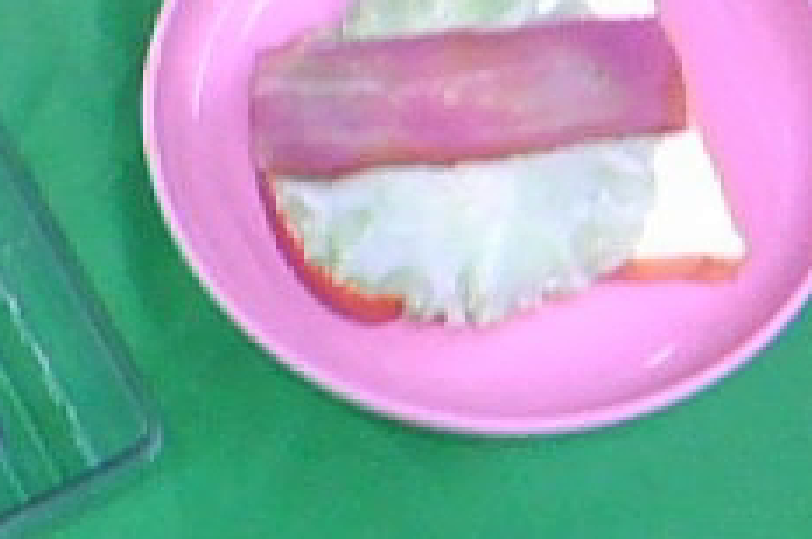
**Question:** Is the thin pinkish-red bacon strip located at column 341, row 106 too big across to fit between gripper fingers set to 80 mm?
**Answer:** Nope.

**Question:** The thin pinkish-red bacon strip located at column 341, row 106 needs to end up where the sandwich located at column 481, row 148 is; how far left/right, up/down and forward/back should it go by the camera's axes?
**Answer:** Right by 41 mm, down by 13 mm, back by 5 mm.

